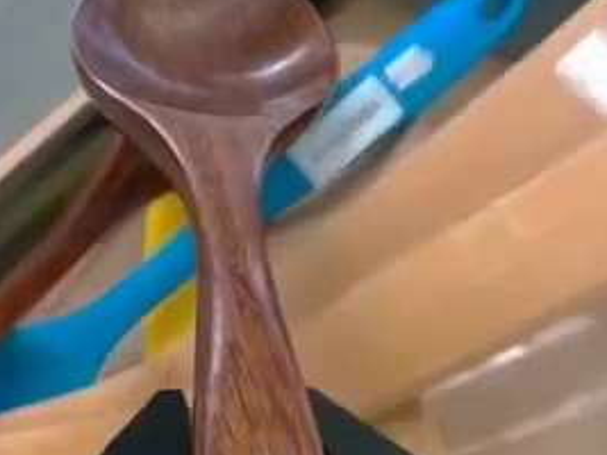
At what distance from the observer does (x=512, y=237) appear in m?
0.12

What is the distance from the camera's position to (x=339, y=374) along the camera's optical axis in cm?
12.0

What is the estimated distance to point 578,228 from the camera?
113mm

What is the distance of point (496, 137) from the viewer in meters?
0.12

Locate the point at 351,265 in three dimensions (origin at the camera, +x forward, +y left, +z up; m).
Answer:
(0.130, -0.008, -0.007)

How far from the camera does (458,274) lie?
4.59 inches

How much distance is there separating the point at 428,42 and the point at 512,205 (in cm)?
5.9

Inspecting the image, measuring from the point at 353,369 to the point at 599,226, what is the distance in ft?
0.13

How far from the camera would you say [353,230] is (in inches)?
5.23

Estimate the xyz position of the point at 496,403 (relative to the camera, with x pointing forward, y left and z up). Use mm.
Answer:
(189, -47, -44)

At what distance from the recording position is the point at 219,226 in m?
0.10

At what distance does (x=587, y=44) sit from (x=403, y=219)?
0.04 metres

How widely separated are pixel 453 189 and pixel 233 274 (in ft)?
0.15

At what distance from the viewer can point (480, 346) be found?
113mm

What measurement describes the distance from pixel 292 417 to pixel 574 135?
2.54 inches

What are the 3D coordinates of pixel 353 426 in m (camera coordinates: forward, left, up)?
(0.090, -0.006, -0.024)

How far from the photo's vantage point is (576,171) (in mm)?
115
